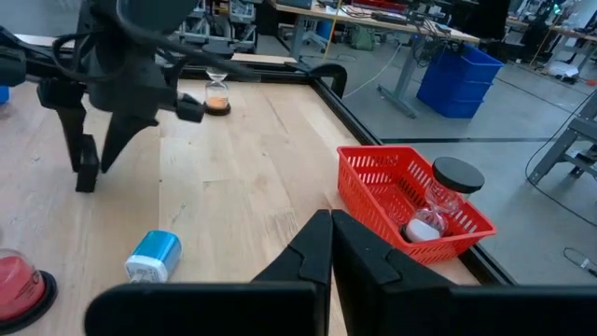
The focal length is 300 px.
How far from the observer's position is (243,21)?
6.547 feet

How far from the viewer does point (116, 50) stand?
0.793 feet

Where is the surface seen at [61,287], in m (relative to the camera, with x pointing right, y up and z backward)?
(-0.183, -0.090, -0.229)

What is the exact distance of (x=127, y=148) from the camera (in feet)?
1.24

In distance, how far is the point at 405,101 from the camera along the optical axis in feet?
9.95

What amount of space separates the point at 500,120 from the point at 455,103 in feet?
2.27

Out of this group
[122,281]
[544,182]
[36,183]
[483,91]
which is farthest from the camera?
[483,91]

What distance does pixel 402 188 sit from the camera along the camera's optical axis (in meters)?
0.41

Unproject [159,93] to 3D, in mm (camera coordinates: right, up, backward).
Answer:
(-119, 64, -253)

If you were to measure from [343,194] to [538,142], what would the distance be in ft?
10.89

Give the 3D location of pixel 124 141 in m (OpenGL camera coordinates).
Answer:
(-0.176, 0.028, -0.301)

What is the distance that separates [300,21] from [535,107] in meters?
3.27

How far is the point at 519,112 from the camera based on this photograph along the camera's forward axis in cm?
344.9

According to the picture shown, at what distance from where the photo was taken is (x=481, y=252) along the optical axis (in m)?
0.31

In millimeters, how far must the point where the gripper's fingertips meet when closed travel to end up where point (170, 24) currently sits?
189

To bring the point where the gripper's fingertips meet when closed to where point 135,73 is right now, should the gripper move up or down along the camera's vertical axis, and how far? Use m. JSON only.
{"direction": "up", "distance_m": 0.097}

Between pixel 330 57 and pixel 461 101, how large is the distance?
1.57 m

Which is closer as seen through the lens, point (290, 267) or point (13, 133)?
point (290, 267)

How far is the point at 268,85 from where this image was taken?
63.2 cm

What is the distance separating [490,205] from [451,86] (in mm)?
1382

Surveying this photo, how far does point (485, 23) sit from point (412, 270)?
16.188 ft

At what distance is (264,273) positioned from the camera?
0.203 feet

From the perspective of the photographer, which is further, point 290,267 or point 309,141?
point 309,141

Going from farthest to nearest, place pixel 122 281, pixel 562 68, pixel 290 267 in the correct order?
1. pixel 562 68
2. pixel 122 281
3. pixel 290 267

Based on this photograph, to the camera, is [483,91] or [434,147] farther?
[483,91]

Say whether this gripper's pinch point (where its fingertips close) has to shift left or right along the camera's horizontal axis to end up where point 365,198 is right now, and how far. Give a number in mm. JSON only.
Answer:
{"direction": "right", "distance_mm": 57}

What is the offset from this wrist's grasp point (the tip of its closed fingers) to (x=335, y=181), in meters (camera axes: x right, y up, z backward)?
(0.037, 0.003, -0.292)
